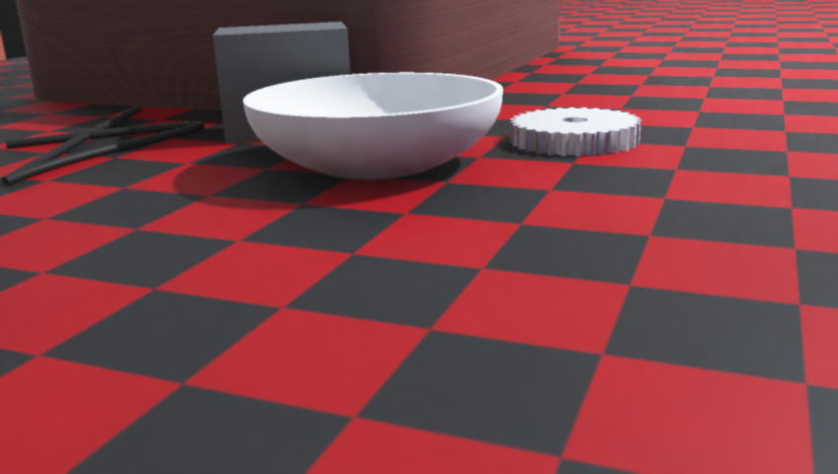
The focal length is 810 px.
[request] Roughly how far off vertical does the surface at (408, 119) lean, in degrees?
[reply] 3 deg
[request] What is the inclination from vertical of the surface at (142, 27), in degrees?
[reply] 0 deg
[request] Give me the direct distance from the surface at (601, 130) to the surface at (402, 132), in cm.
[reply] 8.9 cm
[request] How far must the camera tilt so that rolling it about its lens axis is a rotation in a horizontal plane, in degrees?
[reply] 71 deg
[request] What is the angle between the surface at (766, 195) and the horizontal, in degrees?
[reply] 0 deg
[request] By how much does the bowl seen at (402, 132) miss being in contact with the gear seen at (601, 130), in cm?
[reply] 1.4 cm
